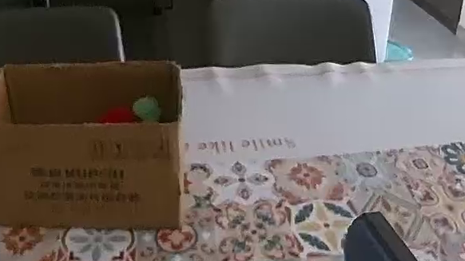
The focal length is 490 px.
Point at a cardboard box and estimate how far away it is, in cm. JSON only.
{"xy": [49, 167], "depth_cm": 52.4}
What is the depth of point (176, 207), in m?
0.549
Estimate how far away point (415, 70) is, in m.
0.911
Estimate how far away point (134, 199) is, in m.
0.545
